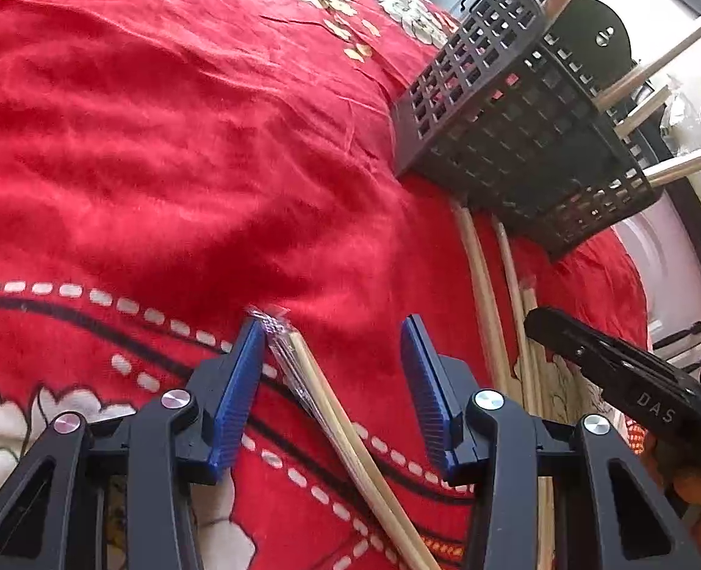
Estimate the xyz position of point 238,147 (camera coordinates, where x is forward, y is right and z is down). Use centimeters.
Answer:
(13.4, -4.3, -5.3)

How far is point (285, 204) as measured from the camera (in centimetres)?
13.8

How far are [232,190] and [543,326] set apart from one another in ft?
0.570

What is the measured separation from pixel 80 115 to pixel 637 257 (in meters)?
0.749

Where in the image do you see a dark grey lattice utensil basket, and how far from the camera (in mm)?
(509,137), 180 mm

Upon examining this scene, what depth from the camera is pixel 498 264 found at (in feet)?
0.692

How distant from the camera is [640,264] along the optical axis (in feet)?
1.714

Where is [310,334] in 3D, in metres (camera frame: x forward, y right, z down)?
(0.126, -0.013, 0.017)

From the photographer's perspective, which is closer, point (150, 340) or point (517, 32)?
point (150, 340)

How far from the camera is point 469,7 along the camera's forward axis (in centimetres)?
96.3

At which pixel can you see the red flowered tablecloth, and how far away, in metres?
[114, 127], 0.108 metres

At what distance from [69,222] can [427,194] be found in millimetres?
170

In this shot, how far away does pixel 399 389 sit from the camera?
0.137m

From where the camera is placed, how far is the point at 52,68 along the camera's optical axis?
94mm

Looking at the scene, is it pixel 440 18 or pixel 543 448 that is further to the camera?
pixel 440 18

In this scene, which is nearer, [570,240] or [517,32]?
[517,32]

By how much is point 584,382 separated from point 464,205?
0.525ft

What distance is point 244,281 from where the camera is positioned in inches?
4.69

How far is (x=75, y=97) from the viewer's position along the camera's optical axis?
0.100 m
